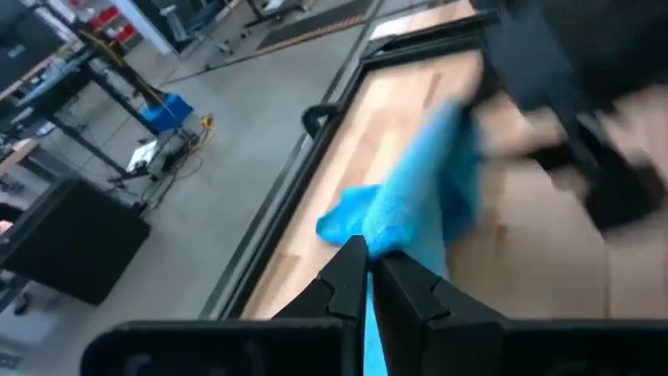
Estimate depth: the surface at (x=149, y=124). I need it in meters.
Roughly 3.105 m.

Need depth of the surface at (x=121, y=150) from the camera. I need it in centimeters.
Roughly 334.4 cm.

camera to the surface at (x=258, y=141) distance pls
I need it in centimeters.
I'd say 252.6 cm.

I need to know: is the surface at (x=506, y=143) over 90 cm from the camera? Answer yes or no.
No.

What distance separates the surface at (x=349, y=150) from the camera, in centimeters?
It's 52.6 cm away.

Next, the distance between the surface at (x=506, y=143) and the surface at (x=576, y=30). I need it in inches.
10.7 in

